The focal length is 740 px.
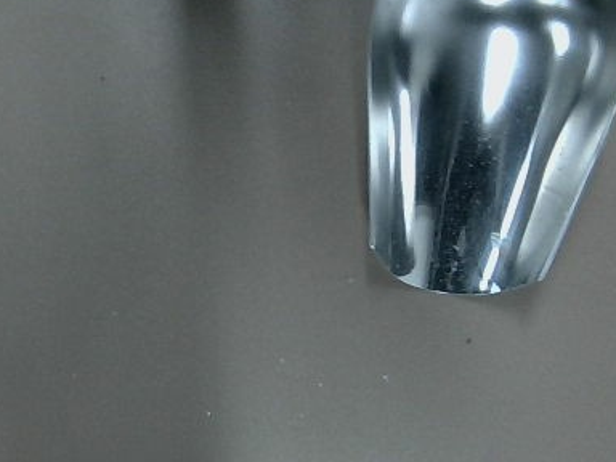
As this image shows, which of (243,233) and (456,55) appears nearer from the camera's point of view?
(456,55)

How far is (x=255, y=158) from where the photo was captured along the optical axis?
1.016 feet

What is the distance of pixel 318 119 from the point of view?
1.022 feet

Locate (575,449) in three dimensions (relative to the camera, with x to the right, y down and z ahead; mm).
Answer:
(112, 92, 308)

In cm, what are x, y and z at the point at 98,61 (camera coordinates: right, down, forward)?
(-8.7, -7.0, 31.0)

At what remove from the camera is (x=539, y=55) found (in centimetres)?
28.5

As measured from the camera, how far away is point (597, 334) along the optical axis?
0.310 meters

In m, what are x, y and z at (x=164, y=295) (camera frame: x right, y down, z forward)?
(-0.060, 0.027, 0.306)

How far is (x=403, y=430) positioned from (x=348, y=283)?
0.066m

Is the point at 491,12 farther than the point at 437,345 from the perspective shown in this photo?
No

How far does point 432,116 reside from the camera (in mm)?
289

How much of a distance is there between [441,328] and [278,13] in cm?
14.7

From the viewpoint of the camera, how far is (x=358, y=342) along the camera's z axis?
0.307m

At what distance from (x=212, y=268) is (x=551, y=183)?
5.46 inches

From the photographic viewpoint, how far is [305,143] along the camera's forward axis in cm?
31.1

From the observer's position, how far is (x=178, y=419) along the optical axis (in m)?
0.304

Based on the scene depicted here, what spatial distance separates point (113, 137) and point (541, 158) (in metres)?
0.172

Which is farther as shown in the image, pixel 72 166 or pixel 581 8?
pixel 72 166

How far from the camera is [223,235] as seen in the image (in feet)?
1.010

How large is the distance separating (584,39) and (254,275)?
0.156m

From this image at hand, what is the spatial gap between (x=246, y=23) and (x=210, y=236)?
0.090m
